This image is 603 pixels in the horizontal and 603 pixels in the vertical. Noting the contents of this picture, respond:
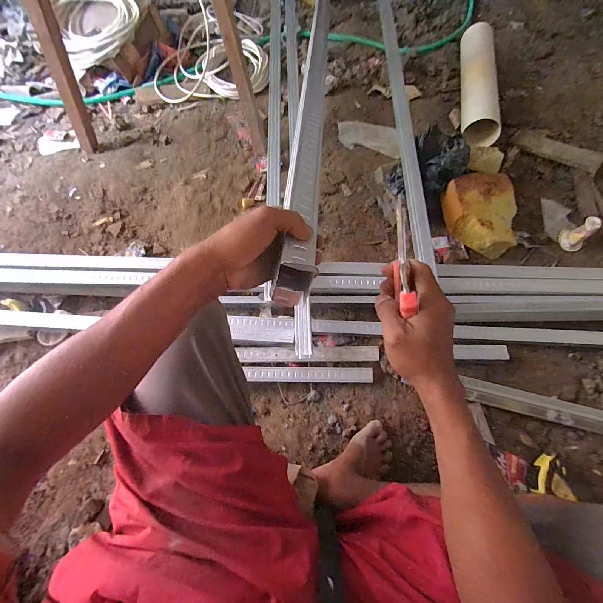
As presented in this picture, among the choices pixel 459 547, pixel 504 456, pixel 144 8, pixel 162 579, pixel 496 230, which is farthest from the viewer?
pixel 144 8

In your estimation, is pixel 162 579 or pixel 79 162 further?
pixel 79 162

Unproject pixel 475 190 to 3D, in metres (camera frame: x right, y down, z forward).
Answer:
(0.483, -0.309, 0.841)

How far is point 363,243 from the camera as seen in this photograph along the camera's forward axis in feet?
3.005

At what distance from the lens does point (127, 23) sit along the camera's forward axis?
117.0 centimetres

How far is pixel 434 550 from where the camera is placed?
12.60 inches

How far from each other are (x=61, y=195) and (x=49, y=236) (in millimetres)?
174

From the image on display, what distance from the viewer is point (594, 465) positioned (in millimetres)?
648

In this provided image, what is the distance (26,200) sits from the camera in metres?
0.973

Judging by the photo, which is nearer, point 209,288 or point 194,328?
point 209,288

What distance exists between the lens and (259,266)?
29.8cm

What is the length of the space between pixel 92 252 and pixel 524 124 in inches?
58.30

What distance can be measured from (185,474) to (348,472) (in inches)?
12.94

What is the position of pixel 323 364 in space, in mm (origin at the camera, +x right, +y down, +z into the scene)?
(55, 155, 740)

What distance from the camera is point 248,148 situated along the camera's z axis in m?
1.117

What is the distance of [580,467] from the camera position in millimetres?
664

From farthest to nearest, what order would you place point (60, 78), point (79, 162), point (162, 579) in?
point (79, 162) → point (60, 78) → point (162, 579)

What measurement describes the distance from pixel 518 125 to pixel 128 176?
1.358 meters

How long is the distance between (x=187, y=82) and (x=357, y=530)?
1.594m

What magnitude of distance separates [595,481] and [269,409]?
0.716 metres

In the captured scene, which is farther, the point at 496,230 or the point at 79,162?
the point at 79,162

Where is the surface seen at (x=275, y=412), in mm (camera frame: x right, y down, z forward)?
(-61, 259, 706)

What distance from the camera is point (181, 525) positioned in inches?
13.30
